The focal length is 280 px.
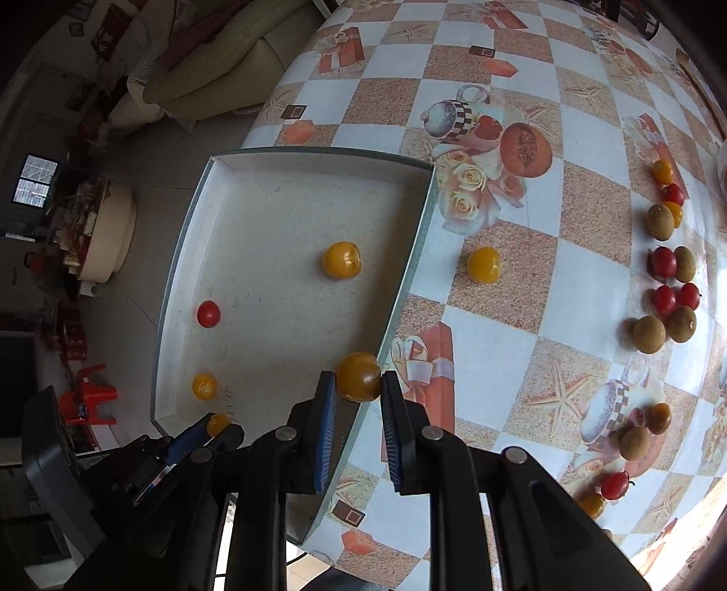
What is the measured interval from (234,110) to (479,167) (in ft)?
4.95

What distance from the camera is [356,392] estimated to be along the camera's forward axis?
11.5cm

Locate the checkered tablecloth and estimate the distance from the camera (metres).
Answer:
[500,346], 0.157 metres

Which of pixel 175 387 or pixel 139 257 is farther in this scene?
pixel 139 257

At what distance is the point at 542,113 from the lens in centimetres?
14.5

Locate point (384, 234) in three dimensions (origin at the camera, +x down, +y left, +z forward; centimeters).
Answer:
(-5.2, -1.9, 18.6)

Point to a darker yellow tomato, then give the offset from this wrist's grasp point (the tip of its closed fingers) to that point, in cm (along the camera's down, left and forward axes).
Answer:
(358, 376), offset (-0.9, 0.0, -1.5)

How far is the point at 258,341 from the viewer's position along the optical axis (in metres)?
0.21

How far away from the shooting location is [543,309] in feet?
0.48

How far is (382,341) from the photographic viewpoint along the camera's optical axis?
0.15m

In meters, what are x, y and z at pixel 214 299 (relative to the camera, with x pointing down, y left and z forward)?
(-0.010, 0.132, 0.237)

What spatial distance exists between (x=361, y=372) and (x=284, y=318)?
0.361 ft

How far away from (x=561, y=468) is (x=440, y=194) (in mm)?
212

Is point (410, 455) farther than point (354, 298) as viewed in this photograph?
No

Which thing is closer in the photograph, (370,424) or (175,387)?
(370,424)

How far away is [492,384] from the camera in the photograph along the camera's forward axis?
0.16 metres

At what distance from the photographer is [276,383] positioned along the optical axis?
0.679 ft

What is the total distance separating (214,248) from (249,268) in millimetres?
57

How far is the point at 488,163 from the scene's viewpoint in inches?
6.46
